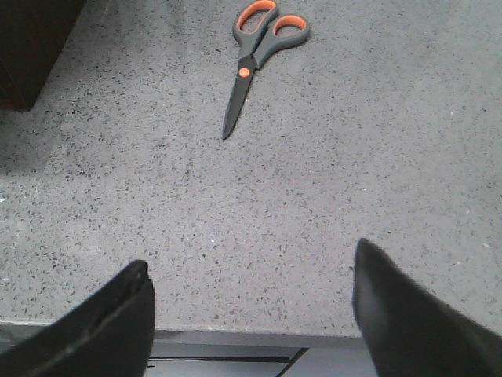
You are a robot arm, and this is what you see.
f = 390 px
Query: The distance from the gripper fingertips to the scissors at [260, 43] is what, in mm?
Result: Looks like 325 mm.
